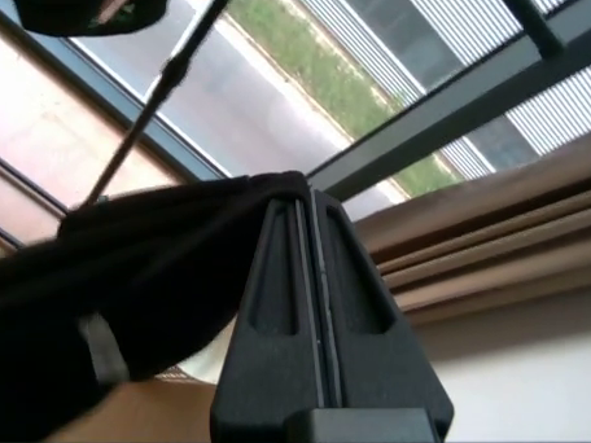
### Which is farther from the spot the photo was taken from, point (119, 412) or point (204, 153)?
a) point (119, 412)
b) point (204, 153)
b) point (204, 153)

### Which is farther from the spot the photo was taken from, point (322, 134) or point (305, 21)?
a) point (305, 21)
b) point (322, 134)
b) point (322, 134)

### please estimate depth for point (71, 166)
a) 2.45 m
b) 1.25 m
b) 1.25 m

